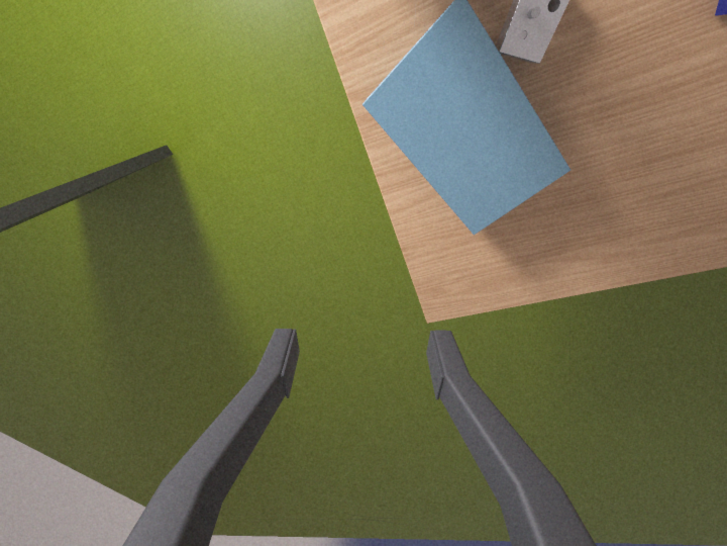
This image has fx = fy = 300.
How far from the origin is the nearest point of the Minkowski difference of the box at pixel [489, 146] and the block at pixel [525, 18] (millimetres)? 6 millimeters.
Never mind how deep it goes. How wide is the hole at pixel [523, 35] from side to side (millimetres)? 8 millimeters.
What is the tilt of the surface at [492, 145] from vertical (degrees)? 90 deg.
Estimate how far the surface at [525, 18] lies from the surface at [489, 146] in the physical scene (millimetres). 121 millimeters.
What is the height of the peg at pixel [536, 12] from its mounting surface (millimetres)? 12 millimeters.
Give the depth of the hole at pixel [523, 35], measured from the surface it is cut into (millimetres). 3 millimeters.
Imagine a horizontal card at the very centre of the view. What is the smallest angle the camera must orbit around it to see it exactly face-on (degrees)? 36 deg.
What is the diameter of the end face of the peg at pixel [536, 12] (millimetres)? 9 millimeters.
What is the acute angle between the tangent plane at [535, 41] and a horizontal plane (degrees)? 0 deg.
